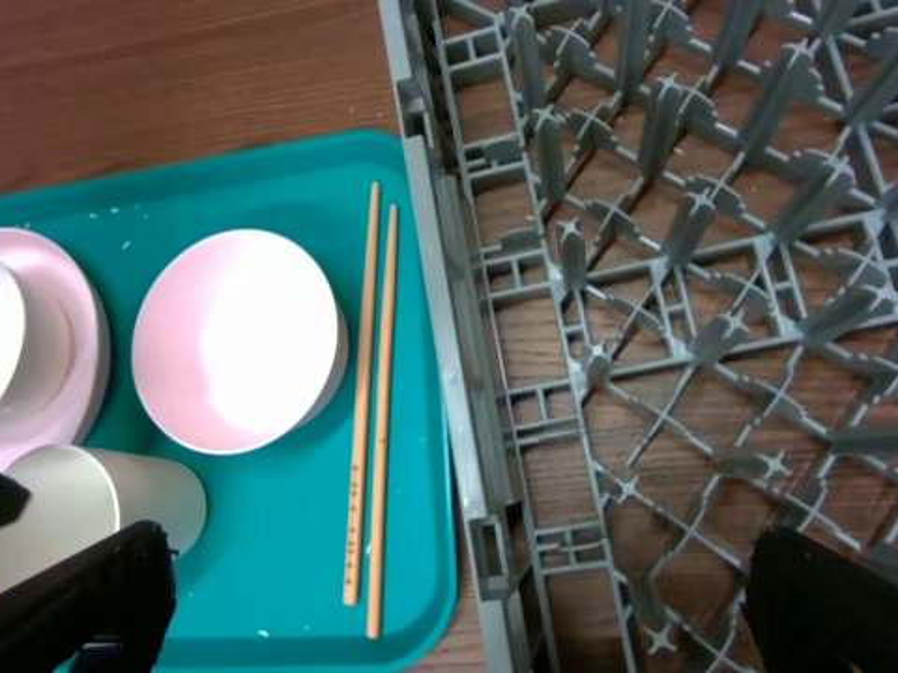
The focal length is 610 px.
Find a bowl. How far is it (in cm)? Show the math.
Pixel: (242, 328)
Endpoints: (141, 398), (329, 285)
Span in the image = sqrt((329 - 141)^2 + (398 - 285)^2) = 219 px
Physical span ≈ 11.7 cm
Depth = focal length * physical span / span in the image = 610 * 11.7 / 219 = 32.6 cm
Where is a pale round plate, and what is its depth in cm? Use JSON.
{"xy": [42, 264], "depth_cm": 38.5}
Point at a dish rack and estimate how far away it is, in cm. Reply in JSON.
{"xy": [736, 184], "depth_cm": 32.9}
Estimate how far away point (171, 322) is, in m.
0.341
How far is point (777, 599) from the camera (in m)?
0.087
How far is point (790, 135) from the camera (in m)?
0.325
